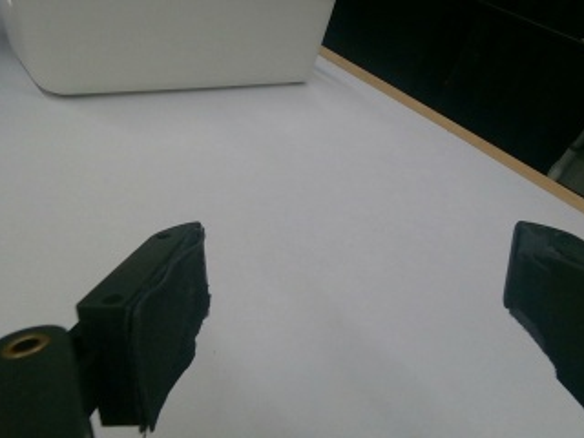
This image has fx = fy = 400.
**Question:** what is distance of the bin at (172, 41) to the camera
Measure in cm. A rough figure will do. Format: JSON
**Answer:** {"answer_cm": 32}

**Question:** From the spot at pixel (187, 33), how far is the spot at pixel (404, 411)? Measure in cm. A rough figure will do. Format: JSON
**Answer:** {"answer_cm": 31}

